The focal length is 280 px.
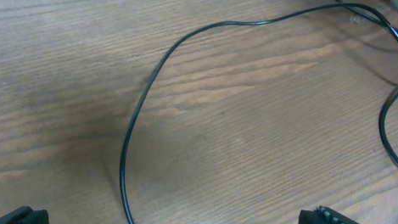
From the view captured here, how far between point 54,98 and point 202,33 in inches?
7.97

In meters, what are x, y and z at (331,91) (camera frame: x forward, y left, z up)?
(0.372, -0.170, 0.025)

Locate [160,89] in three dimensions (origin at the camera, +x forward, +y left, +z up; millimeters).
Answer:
(324, 45, 26)

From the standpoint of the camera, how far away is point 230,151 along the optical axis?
1.006 feet

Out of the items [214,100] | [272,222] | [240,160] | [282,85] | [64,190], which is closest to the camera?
[64,190]

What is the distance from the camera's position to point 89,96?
0.301 meters

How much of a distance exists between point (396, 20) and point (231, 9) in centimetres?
26.9

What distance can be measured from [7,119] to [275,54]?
0.331 m

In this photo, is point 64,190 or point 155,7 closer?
point 64,190

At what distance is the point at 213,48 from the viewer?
1.199 ft

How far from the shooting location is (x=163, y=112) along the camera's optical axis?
0.311 m

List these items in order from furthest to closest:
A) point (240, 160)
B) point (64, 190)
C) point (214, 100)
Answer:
point (214, 100)
point (240, 160)
point (64, 190)

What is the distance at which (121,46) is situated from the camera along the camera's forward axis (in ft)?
1.113

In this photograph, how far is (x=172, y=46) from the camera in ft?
1.164

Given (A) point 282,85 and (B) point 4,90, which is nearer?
(B) point 4,90

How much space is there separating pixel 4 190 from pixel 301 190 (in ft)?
0.988

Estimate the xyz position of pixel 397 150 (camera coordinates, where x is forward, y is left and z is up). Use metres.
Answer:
(0.352, -0.241, -0.048)

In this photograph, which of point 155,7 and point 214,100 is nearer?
point 214,100

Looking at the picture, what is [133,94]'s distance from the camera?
1.029 feet

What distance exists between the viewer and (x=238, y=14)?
15.84 inches

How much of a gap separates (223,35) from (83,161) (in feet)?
0.790

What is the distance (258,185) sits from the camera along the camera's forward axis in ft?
0.970

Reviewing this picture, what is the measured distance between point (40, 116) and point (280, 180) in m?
0.267
